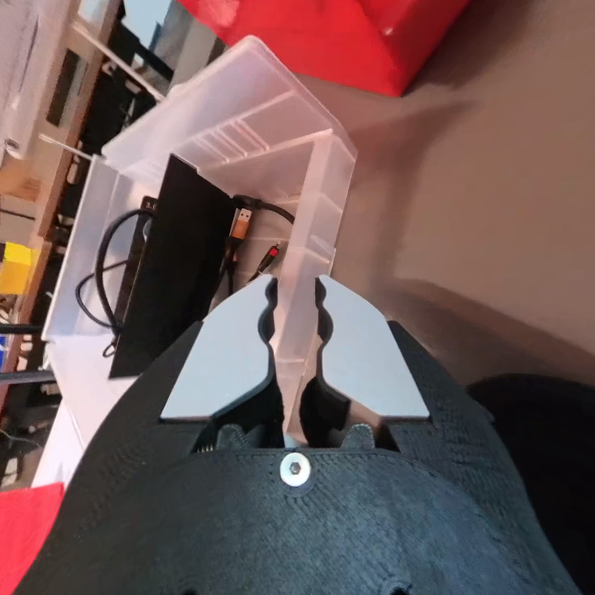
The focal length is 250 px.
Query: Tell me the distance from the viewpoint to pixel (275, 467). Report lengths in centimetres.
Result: 5.0 centimetres
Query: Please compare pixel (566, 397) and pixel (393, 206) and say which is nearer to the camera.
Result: Pixel (566, 397)
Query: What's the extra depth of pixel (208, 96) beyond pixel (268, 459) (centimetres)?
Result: 9.1 centimetres
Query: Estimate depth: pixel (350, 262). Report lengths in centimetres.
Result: 17.4 centimetres
